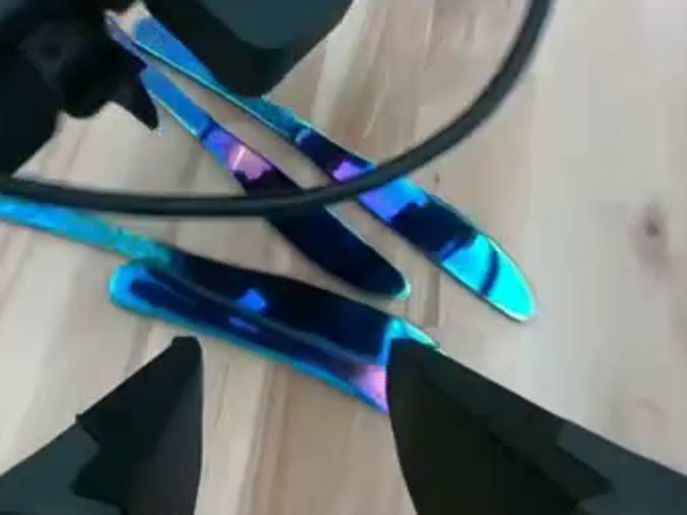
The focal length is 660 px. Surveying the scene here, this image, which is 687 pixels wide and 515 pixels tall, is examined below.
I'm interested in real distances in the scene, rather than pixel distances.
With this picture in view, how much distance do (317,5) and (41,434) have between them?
186 mm

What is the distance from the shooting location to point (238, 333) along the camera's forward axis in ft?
0.793

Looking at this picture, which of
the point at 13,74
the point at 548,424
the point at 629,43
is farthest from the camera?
the point at 629,43

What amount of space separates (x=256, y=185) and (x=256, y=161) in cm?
1.2

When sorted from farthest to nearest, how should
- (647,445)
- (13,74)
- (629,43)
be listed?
(629,43), (647,445), (13,74)

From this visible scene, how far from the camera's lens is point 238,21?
144 millimetres

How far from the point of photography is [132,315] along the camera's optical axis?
0.252 m

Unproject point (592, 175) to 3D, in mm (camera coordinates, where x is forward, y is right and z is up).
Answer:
(253, 87, 30)

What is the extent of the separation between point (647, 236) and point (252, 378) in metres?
0.143

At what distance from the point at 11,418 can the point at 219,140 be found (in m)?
0.143

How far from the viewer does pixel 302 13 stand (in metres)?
0.148

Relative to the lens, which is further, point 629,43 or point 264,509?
point 629,43

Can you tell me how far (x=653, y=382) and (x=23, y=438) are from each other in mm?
218

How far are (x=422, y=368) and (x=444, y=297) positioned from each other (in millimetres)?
146

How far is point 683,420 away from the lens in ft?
0.701

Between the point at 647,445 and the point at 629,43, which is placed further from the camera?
the point at 629,43

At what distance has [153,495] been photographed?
0.065 metres

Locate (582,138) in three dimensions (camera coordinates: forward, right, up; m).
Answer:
(0.260, 0.086, 0.044)

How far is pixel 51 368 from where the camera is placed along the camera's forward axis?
24.6cm

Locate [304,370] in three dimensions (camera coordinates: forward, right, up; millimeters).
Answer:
(233, -14, -40)

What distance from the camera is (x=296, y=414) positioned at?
0.747 feet

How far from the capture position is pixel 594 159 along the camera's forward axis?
0.256m
